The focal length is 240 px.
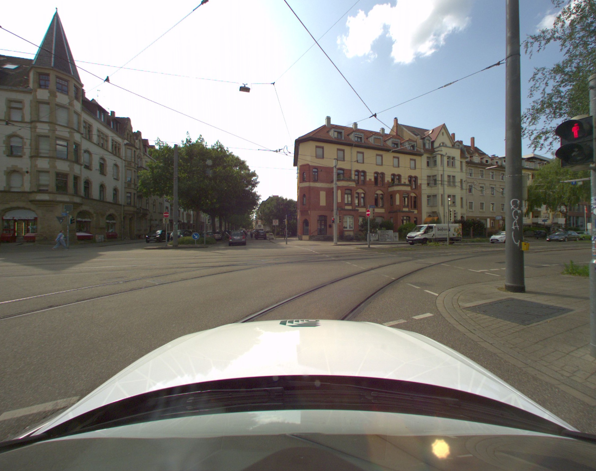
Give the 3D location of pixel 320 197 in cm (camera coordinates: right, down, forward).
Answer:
(325, -549, 3507)

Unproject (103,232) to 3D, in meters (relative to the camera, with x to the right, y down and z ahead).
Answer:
(-26.29, -0.37, 32.66)

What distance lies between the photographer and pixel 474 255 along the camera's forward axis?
14.4 m

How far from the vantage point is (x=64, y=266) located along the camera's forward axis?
10.5 metres

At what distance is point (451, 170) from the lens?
42.2m

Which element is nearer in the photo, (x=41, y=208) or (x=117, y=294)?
(x=117, y=294)

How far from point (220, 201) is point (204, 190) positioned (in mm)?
14333

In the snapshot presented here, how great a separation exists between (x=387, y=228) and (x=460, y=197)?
17.2m

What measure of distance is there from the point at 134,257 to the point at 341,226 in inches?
1005

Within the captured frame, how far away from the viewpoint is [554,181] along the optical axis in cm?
3845

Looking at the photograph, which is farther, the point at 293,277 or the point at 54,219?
the point at 54,219

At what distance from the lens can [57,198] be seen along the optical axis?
2510 cm

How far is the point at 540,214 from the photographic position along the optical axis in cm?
5542

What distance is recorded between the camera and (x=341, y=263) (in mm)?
10797

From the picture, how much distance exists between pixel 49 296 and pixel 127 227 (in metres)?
40.1

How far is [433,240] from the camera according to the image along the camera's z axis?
25.3 metres

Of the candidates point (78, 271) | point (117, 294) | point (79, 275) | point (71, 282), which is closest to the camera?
point (117, 294)

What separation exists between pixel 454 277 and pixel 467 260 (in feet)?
17.7

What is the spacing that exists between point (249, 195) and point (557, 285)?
128ft

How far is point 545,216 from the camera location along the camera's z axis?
55697 millimetres

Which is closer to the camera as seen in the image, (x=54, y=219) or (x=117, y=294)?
(x=117, y=294)

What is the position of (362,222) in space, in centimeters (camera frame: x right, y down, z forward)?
(954, -197, 3579)

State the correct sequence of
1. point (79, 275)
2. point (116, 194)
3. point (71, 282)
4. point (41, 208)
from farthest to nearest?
1. point (116, 194)
2. point (41, 208)
3. point (79, 275)
4. point (71, 282)
